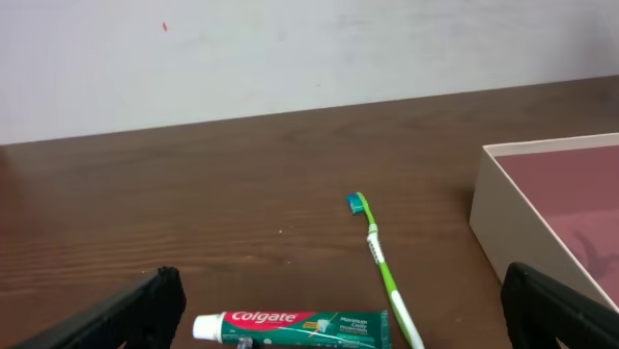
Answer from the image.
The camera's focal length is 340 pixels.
[INFO] the green toothbrush offset left or right of the jaws: 26 mm to the right
[INFO] gripper line-up move for the toothpaste: 19 mm to the left, 144 mm down
[INFO] fingertips to the green toothbrush along approach axis: 247 mm
[INFO] the toothpaste forward separation from fingertips along the gripper's pointing direction: 95 mm
